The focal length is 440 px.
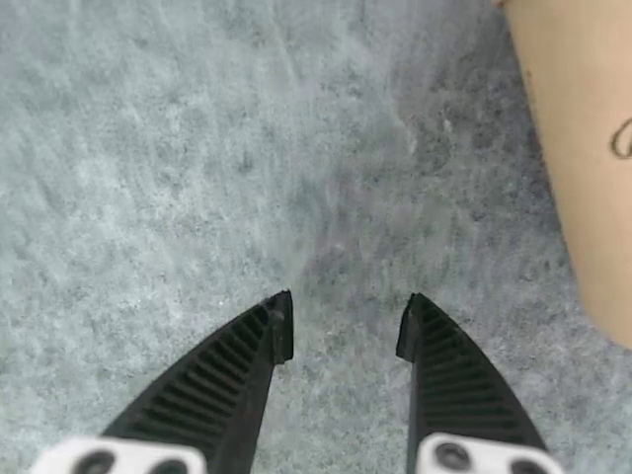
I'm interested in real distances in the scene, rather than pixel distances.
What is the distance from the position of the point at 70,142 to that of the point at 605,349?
17.7cm

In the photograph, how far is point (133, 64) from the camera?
0.130 meters

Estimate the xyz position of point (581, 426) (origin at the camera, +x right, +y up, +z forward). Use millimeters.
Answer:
(83, -61, 145)

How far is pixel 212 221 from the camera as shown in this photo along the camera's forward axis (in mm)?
136

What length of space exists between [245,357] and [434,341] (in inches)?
1.80

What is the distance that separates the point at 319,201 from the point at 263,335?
0.045 m

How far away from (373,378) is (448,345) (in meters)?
0.042

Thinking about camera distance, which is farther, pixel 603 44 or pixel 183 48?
pixel 183 48

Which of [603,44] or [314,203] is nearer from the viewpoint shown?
[603,44]

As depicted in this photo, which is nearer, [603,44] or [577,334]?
[603,44]

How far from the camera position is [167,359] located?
0.465 feet

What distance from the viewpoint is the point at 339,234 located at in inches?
5.35

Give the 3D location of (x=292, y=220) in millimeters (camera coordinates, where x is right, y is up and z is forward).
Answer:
(-10, 5, 136)

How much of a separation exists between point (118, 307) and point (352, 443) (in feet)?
0.282

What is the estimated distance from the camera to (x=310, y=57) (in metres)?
0.129

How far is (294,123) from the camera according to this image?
0.132 metres

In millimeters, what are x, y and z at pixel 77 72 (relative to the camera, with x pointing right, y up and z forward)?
(-73, 48, 130)

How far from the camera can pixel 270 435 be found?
0.144 meters

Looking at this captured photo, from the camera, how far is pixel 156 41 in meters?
0.129

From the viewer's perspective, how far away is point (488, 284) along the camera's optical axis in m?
0.138
